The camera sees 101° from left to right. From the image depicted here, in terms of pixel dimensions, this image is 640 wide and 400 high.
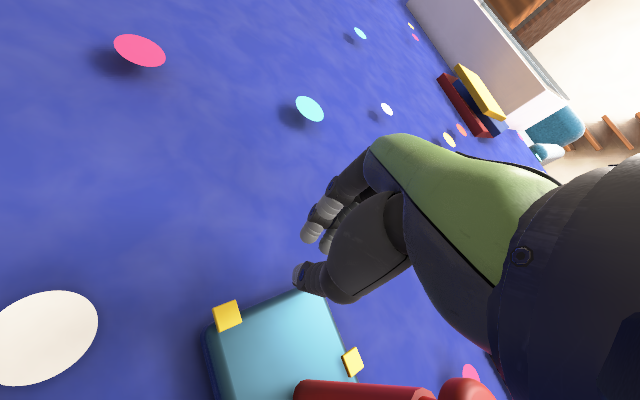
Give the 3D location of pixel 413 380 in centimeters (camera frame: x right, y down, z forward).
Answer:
(9.5, 18.4, 26.8)

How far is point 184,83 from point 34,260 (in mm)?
207

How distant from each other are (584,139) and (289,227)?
4.580m

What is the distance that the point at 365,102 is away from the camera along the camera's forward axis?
0.492m

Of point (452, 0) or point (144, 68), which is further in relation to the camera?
point (452, 0)

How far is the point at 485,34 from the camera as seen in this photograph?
88.1 cm

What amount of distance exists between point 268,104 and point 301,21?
272mm

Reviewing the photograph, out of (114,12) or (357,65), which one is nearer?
(114,12)

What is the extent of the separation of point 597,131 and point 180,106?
15.242 ft

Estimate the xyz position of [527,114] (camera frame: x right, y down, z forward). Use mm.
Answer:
(749, -309, 950)

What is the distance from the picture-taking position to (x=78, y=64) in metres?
0.232

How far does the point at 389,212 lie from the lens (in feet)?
0.291

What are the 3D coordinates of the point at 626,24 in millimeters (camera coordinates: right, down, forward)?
(3417, -1957, 2934)

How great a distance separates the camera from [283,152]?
0.317 metres

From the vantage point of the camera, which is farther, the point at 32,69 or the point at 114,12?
the point at 114,12

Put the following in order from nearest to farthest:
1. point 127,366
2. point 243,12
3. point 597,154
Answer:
point 127,366 < point 243,12 < point 597,154

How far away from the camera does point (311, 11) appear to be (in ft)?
1.804

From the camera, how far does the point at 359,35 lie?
57.3 centimetres

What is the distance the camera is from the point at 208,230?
22.6 cm

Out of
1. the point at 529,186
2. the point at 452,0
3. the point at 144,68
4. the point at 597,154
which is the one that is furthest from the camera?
the point at 597,154

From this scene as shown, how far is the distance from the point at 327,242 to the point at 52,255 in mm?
176

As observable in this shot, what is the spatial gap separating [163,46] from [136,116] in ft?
0.361

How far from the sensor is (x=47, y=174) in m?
0.184
